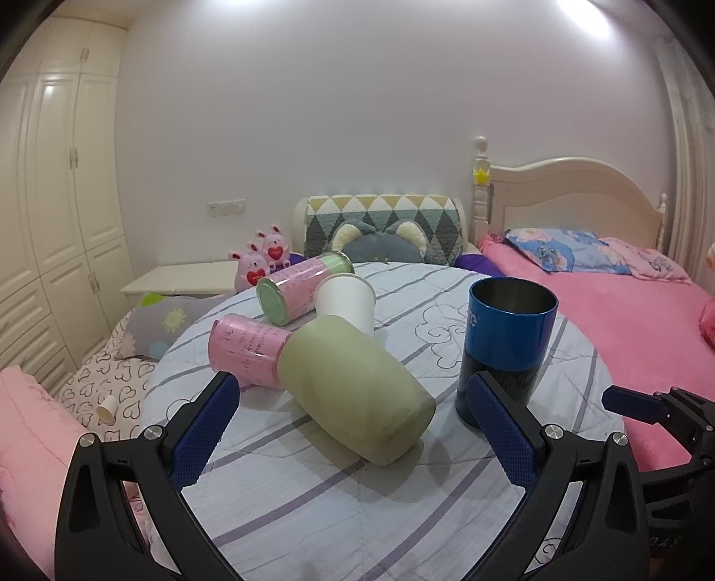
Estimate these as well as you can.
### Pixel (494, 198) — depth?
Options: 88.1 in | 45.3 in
45.3 in

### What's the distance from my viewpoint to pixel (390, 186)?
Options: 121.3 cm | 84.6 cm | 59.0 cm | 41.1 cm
121.3 cm

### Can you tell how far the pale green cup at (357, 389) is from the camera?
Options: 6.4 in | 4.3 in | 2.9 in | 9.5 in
6.4 in

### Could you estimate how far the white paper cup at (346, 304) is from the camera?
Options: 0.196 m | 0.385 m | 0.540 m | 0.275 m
0.275 m

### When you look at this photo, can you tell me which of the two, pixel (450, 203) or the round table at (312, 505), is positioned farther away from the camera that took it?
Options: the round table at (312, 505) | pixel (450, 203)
pixel (450, 203)

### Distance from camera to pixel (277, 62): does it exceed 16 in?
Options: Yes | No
Yes

